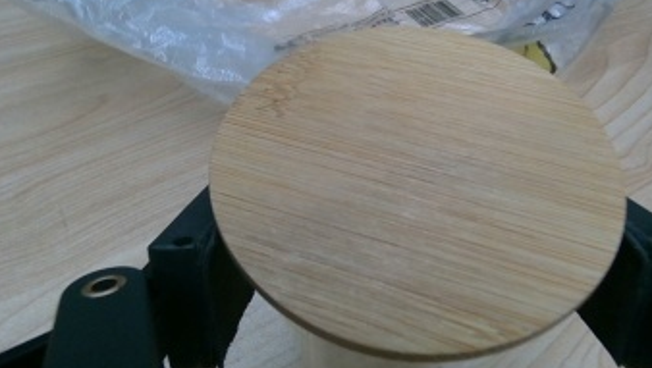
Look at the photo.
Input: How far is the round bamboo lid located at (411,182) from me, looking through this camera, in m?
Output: 0.068 m.
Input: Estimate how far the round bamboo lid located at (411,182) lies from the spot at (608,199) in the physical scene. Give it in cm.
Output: 3.2 cm.
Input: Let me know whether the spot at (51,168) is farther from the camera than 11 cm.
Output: Yes.
